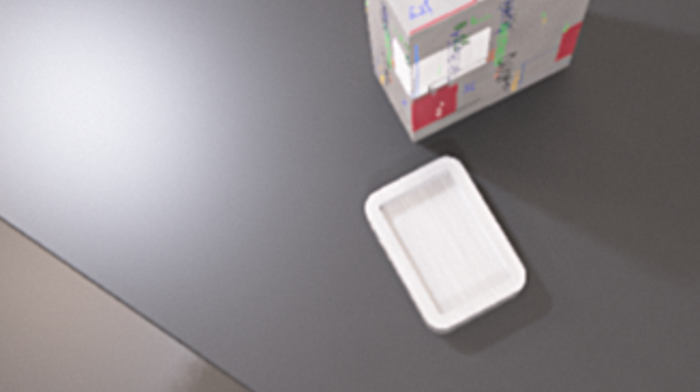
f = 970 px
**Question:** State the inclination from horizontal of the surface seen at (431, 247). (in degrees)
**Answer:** 0

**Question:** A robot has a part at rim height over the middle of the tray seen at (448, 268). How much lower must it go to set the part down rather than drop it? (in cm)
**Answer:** 1.2

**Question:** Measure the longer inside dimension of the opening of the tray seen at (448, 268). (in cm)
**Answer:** 9.0

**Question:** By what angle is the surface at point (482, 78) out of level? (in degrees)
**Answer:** 90

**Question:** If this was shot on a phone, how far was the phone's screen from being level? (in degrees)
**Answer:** 18

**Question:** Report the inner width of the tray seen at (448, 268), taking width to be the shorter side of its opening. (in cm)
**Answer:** 5.7

